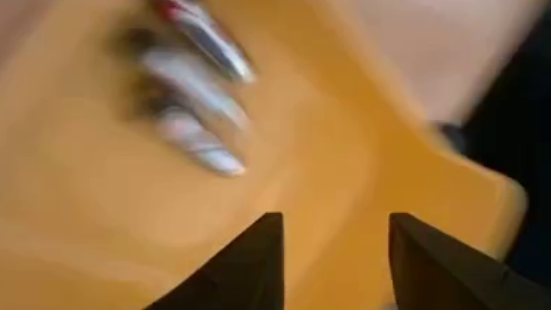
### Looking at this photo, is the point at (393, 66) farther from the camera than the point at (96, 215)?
yep

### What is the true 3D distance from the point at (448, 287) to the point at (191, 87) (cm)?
distance from the point at (448, 287) to the point at (191, 87) is roughly 12.9 centimetres

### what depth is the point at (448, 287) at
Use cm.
In this image, the depth of the point at (448, 287) is roughly 7.4 centimetres.

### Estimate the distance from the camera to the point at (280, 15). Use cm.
Measured from the camera, the point at (280, 15) is 18.8 centimetres away.

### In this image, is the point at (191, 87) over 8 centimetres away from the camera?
yep

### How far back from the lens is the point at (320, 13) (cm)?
The point at (320, 13) is at a depth of 19.9 centimetres.

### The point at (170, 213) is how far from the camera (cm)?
The point at (170, 213) is at a depth of 19.4 centimetres.

